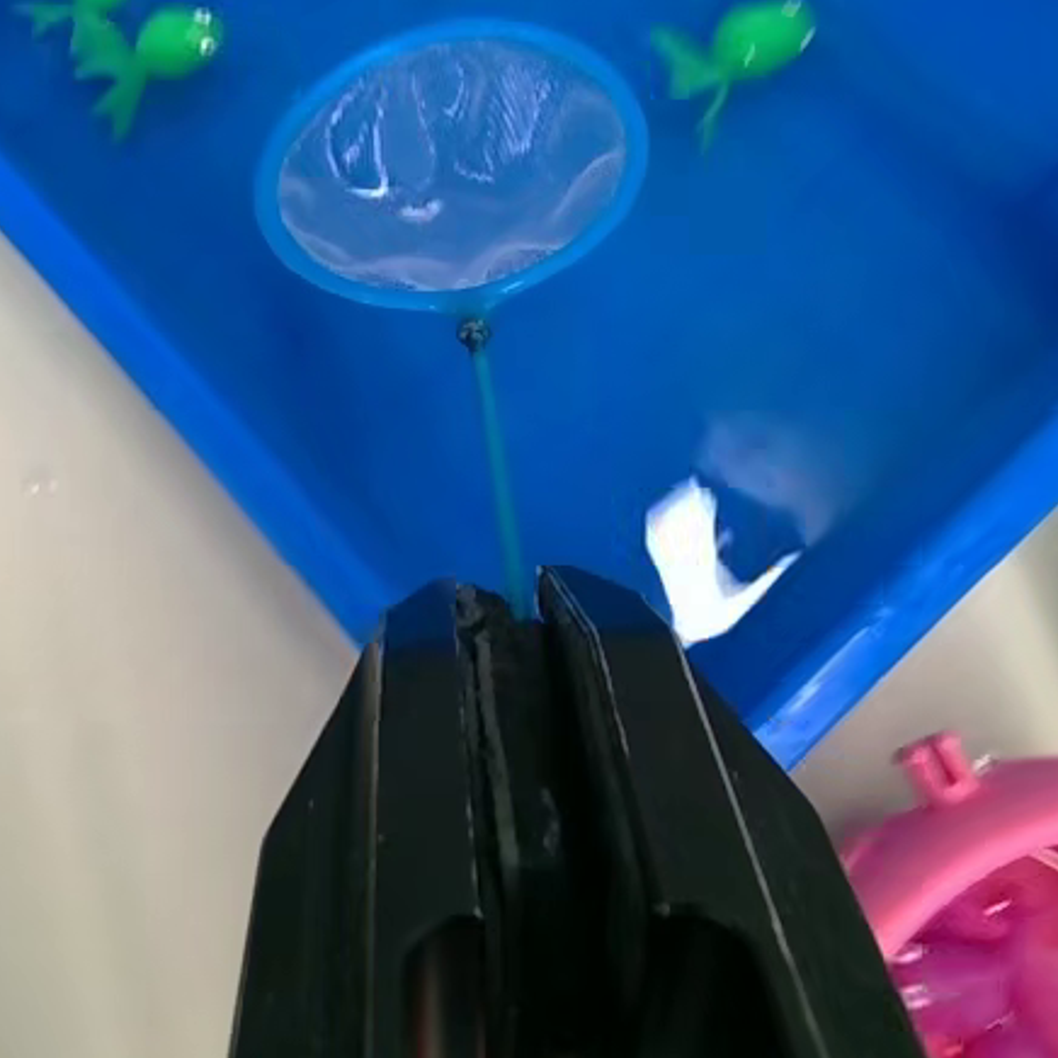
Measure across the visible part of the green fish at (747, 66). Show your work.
Real span ≈ 3.3 cm
Edge pixels: (671, 93), (806, 46)
Apparent span = √((806 − 671)² + (93 − 46)²) = 143 px
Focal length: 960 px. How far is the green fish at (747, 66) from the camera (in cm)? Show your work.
Distance from the camera = focal length × real span / apparent span = 960 × 3.3 / 143 = 22.2 cm
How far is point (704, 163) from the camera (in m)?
0.221
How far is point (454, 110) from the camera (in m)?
0.182
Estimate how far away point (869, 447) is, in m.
0.204
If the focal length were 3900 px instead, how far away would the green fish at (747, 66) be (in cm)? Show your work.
Distance from the camera = focal length × real span / apparent span = 3900 × 3.3 / 143 = 90.0 cm
